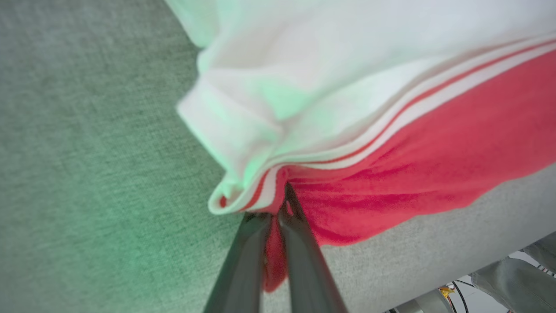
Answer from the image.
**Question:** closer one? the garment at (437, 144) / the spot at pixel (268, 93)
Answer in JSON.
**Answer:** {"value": "spot at pixel (268, 93)"}

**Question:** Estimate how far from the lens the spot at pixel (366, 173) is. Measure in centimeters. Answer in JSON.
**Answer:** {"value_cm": 9.9}

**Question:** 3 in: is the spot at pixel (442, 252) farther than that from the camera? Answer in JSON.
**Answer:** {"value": true}

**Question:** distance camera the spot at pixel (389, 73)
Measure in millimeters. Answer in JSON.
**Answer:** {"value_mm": 82}

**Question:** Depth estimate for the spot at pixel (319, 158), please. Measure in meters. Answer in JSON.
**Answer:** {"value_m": 0.089}

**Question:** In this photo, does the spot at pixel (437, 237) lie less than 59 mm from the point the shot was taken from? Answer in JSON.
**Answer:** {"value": false}

